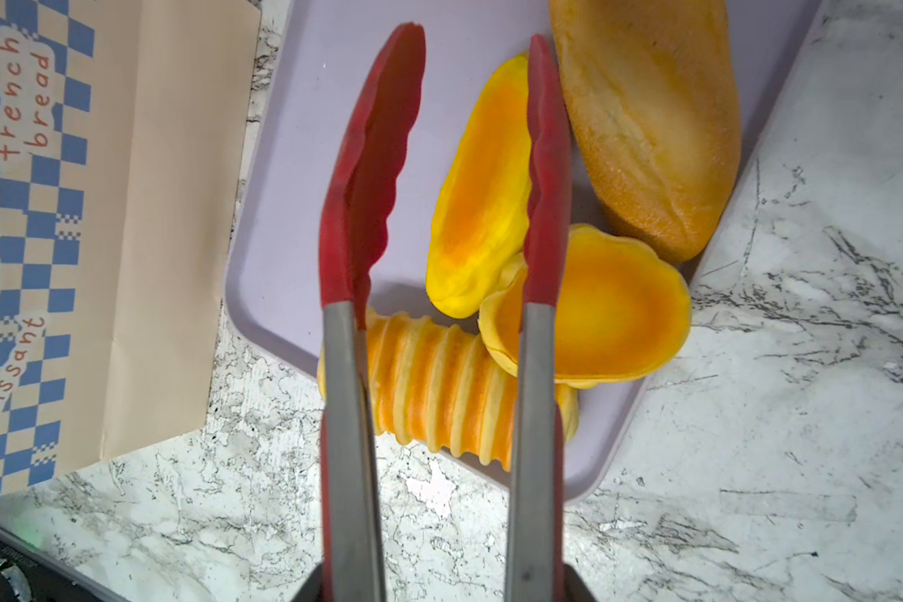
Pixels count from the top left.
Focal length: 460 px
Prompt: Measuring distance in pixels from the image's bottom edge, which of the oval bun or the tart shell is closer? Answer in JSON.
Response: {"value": "the tart shell"}

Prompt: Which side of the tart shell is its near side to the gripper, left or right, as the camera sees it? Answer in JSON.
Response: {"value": "left"}

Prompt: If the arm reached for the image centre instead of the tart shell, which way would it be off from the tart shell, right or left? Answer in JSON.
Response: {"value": "left"}

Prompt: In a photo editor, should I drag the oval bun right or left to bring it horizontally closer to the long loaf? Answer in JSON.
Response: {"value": "right"}

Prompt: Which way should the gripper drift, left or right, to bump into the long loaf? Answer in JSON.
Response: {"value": "right"}

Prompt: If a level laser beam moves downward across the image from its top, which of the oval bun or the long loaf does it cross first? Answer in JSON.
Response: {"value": "the long loaf"}

